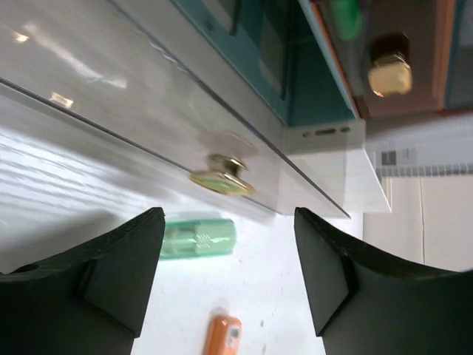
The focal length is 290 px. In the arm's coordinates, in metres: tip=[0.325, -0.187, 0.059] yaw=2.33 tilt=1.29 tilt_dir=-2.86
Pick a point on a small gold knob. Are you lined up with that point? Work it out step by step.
Small gold knob: pixel (220, 179)
Spot straight below the gripper: (159, 214)
Error right in the picture ≈ 0.000 m
Error up in the picture ≈ 0.018 m
Picture right, in the arm's axes = (cos(yaw), sin(yaw)) = (cos(2.33), sin(2.33)) = (-0.688, 0.725)
Picture up, in the arm's axes = (-sin(yaw), cos(yaw)) = (-0.725, -0.688)
Move = error right × picture right + error up × picture up = 0.000 × (-0.688, 0.725) + 0.018 × (-0.725, -0.688) = (-0.013, -0.012) m
New position = tip + move = (0.325, -0.187) + (-0.013, -0.012) = (0.312, -0.199) m
Distance to move = √((-0.013)² + (-0.012)²) = 0.018 m
Lined up (within 0.02 m)? 0.018 < 0.02, so yes
